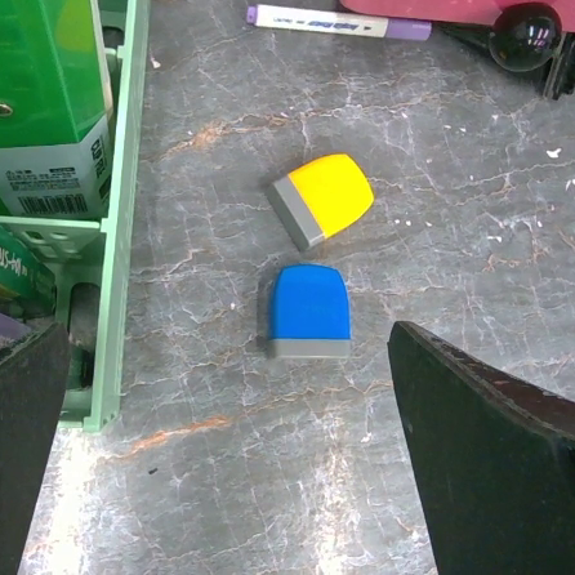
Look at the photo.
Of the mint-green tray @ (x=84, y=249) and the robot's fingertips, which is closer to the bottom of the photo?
the robot's fingertips
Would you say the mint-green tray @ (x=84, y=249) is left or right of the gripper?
left
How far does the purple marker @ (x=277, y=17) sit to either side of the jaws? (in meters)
0.031 m to the right
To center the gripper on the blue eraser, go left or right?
right
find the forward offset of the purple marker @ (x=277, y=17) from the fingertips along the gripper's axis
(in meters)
around 0.268 m
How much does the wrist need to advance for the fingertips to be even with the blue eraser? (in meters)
around 0.097 m
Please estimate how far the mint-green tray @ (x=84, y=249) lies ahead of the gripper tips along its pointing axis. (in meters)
around 0.101 m
